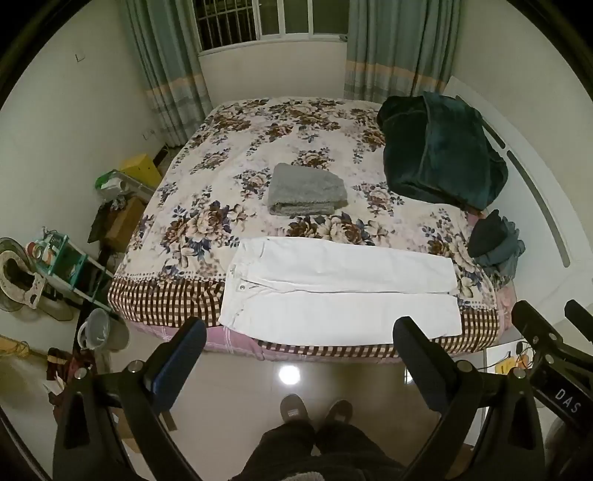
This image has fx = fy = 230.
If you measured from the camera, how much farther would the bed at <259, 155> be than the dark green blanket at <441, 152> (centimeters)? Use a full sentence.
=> Along the optical axis, the bed at <259, 155> is offset behind the dark green blanket at <441, 152> by 30.3 centimeters.
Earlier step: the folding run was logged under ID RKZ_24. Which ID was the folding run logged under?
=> The folding run was logged under RKZ_24.
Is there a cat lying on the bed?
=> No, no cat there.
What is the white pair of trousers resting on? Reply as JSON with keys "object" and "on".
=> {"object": "white trousers", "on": "bed"}
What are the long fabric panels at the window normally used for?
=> Blocking light and giving privacy
